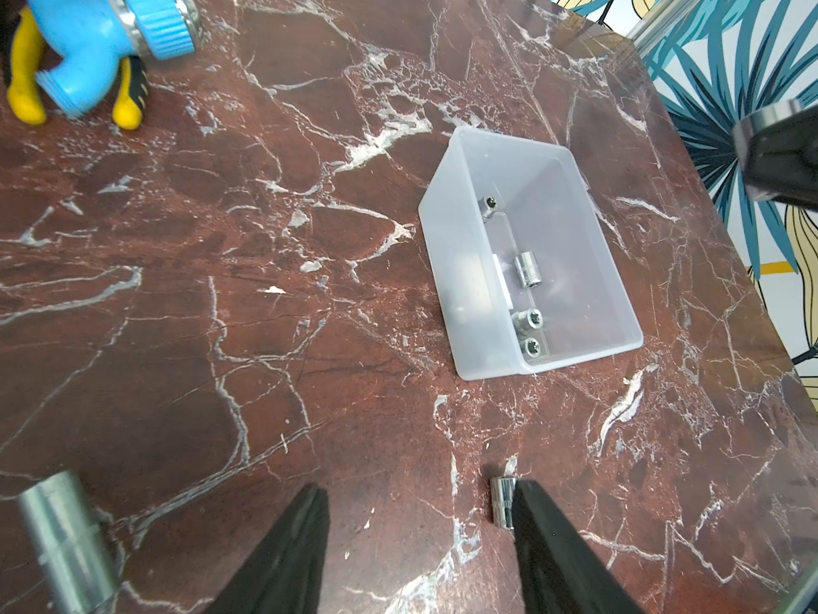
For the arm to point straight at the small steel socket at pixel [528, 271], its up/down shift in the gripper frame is 1.1in down.
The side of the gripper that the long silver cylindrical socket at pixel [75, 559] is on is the left.
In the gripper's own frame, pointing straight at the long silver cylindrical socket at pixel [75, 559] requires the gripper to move down.
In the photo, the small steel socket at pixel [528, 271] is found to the right of the gripper.
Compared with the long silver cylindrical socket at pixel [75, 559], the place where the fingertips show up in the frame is higher.
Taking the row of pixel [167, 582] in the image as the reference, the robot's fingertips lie above it.
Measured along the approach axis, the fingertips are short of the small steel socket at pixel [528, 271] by 8.0in.
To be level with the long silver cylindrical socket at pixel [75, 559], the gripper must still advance 0.5in.
